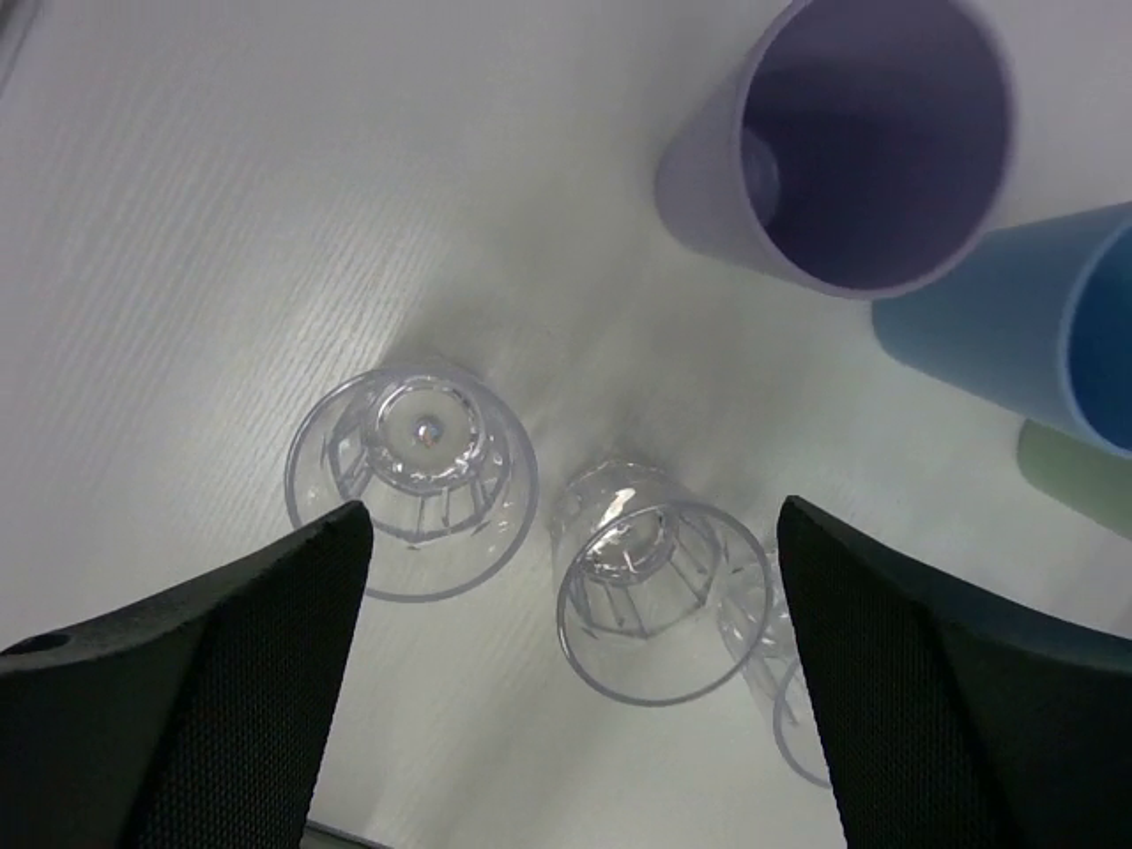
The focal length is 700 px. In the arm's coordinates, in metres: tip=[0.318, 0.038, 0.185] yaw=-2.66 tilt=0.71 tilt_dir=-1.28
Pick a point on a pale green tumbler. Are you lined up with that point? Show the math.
Pale green tumbler: pixel (1086, 478)
Going straight down, the gripper lands at: (511, 398)
Offset right in the image ~ 0.266 m
Offset up in the image ~ -0.039 m
Image right, in the arm's axes = (cos(yaw), sin(yaw)) = (cos(-2.66), sin(-2.66)) = (-0.886, -0.463)
Image up, in the arm's axes = (-sin(yaw), cos(yaw)) = (0.463, -0.886)
Move = offset right * image right + offset up * image up = 0.266 * (-0.886, -0.463) + (-0.039) * (0.463, -0.886) = (-0.254, -0.089) m
New position = tip + move = (0.318, 0.038) + (-0.254, -0.089) = (0.064, -0.051) m
Length of the move = sqrt((-0.254)**2 + (-0.089)**2) = 0.269 m
Lined up (within 0.02 m)? 0.269 >= 0.02, so no
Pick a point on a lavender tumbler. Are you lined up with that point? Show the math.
Lavender tumbler: pixel (842, 167)
Going straight down, the gripper lands at: (511, 398)
Offset right in the image ~ 0.126 m
Offset up in the image ~ 0.096 m
Image right, in the arm's axes = (cos(yaw), sin(yaw)) = (cos(-2.66), sin(-2.66)) = (-0.886, -0.463)
Image up, in the arm's axes = (-sin(yaw), cos(yaw)) = (0.463, -0.886)
Move = offset right * image right + offset up * image up = 0.126 * (-0.886, -0.463) + 0.096 * (0.463, -0.886) = (-0.067, -0.143) m
New position = tip + move = (0.318, 0.038) + (-0.067, -0.143) = (0.251, -0.105) m
Length of the move = sqrt((-0.067)**2 + (-0.143)**2) = 0.158 m
Lined up (within 0.02 m)? 0.158 >= 0.02, so no
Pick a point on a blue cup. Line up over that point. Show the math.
Blue cup: pixel (1023, 328)
Going straight down, the gripper lands at: (511, 398)
Offset right in the image ~ 0.165 m
Offset up in the image ~ 0.036 m
Image right, in the arm's axes = (cos(yaw), sin(yaw)) = (cos(-2.66), sin(-2.66)) = (-0.886, -0.463)
Image up, in the arm's axes = (-sin(yaw), cos(yaw)) = (0.463, -0.886)
Move = offset right * image right + offset up * image up = 0.165 * (-0.886, -0.463) + 0.036 * (0.463, -0.886) = (-0.130, -0.108) m
New position = tip + move = (0.318, 0.038) + (-0.130, -0.108) = (0.188, -0.070) m
Length of the move = sqrt((-0.130)**2 + (-0.108)**2) = 0.169 m
Lined up before moving (within 0.02 m)? 0.169 >= 0.02, so no
